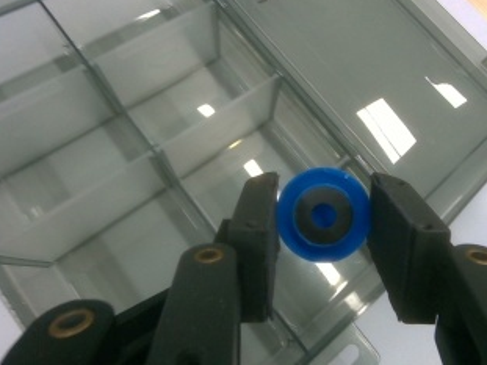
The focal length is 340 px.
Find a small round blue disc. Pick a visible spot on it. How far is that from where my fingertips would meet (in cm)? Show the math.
Where the fingertips would meet: pixel (319, 196), depth ~ 11.2 cm
Small round blue disc: pixel (323, 216), depth ~ 9.0 cm
Ahead = object depth - fingertip depth = 9.0 - 11.2 = -2.2 cm
Right of the fingertips ~ -0.1 cm
Down from the fingertips ~ 0.4 cm
Distance = sqrt(ahead**2 + right**2 + down**2) = sqrt((-2.2)**2 + (-0.1)**2 + 0.4**2) = 2.2 cm
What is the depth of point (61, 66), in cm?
18.1
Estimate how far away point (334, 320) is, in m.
0.163
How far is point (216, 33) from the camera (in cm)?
17.6
